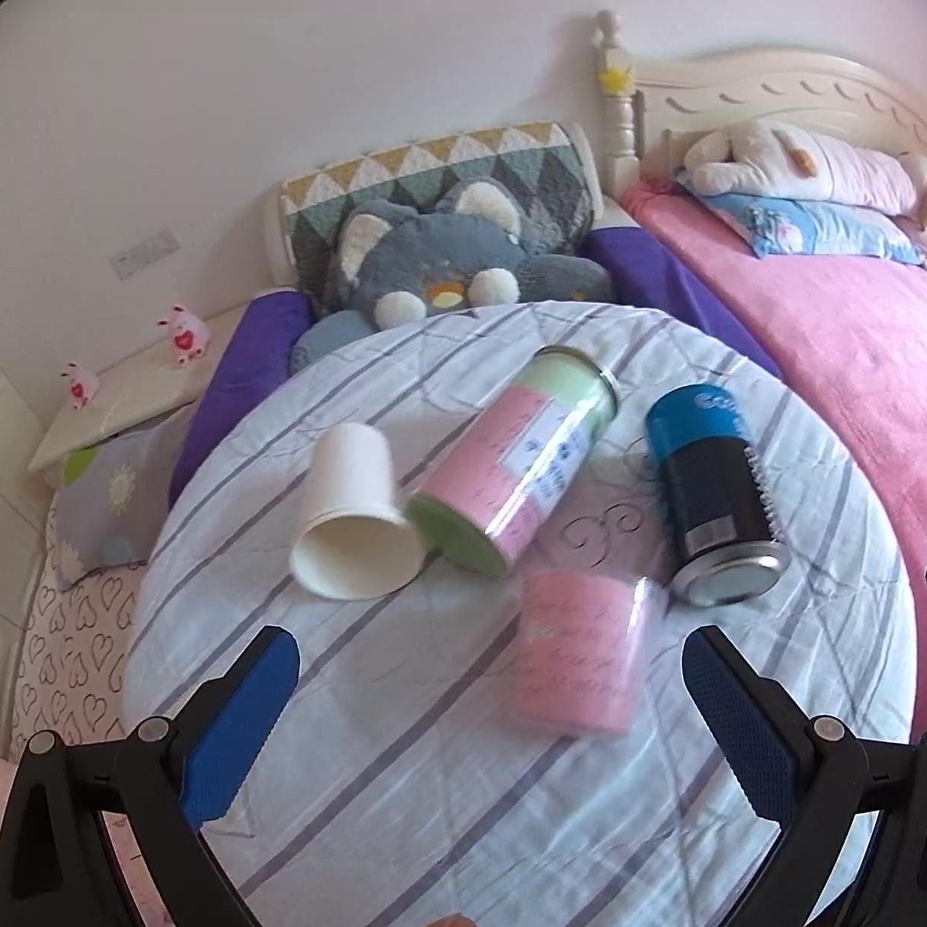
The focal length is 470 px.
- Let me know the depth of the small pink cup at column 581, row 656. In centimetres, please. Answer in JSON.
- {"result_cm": 18}
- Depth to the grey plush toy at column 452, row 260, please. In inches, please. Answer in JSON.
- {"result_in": 31}
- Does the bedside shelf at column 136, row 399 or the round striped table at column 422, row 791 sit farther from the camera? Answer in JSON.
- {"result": "bedside shelf"}
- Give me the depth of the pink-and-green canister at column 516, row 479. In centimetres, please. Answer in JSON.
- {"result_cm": 23}
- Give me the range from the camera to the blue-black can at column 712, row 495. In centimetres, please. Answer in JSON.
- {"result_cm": 21}
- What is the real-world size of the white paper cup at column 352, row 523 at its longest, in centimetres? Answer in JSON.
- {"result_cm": 11}
